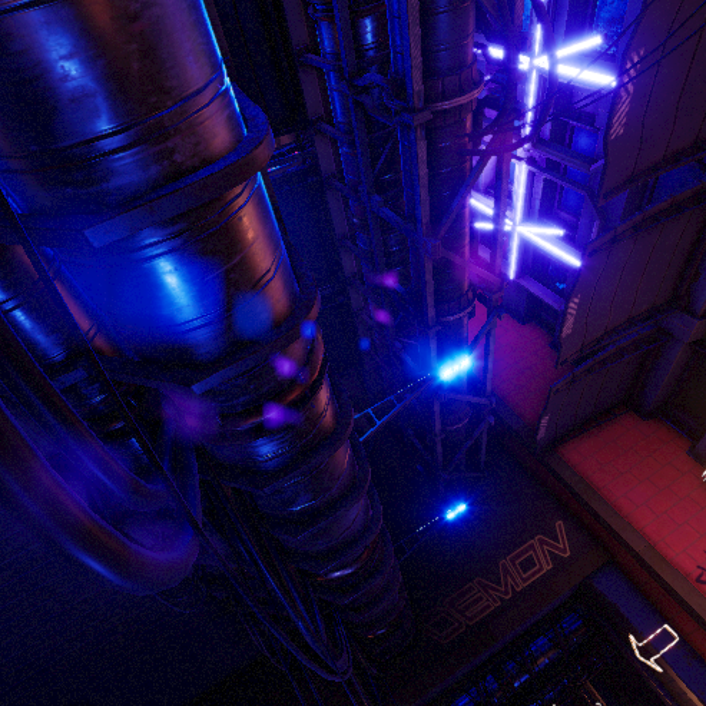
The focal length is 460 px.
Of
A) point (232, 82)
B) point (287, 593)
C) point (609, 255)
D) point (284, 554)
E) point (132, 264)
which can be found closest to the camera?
point (132, 264)

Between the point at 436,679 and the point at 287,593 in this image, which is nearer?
the point at 287,593

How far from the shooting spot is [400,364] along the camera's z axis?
1636 cm

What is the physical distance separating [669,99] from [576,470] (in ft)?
38.3

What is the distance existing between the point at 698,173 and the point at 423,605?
15.1 meters

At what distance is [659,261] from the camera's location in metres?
11.6

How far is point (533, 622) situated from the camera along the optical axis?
16.7m

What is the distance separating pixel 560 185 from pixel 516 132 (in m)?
2.35

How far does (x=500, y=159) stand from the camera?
888cm

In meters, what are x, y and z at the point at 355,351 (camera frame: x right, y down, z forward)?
(0.08, -0.08, 17.59)

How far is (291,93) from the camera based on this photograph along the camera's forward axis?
10602 millimetres

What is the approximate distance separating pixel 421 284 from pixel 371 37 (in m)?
4.99

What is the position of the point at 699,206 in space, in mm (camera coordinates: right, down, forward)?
(7522, -3195, 10080)

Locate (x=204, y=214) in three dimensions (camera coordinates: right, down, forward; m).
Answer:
(-1.03, -0.96, 3.09)

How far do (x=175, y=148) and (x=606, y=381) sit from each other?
15632mm

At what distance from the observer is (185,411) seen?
4621 mm

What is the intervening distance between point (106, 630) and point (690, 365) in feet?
57.0

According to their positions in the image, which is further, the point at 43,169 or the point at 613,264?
the point at 613,264

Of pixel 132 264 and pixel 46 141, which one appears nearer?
pixel 46 141

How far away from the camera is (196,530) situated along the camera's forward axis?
291 cm

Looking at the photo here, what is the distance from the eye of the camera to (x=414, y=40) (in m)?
6.54

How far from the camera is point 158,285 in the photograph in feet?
10.7

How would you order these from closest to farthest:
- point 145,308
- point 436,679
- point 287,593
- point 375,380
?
point 145,308 < point 287,593 < point 436,679 < point 375,380
